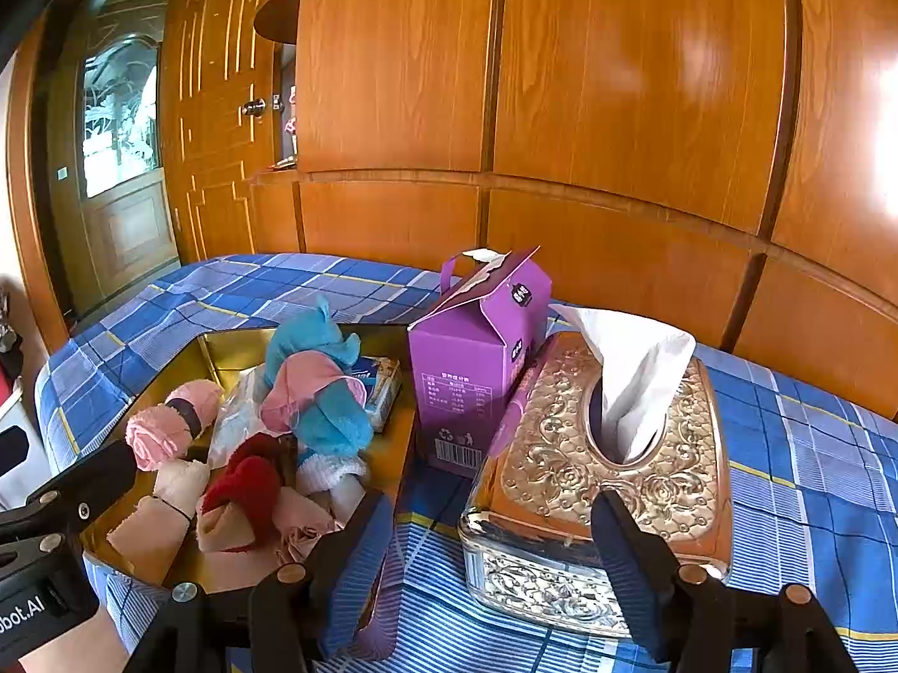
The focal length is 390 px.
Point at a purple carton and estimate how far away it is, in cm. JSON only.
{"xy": [473, 361], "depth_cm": 21.1}
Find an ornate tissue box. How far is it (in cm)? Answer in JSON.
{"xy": [562, 456], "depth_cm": 16.3}
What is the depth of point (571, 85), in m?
0.363
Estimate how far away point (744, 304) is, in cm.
43.8
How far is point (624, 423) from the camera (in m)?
0.174
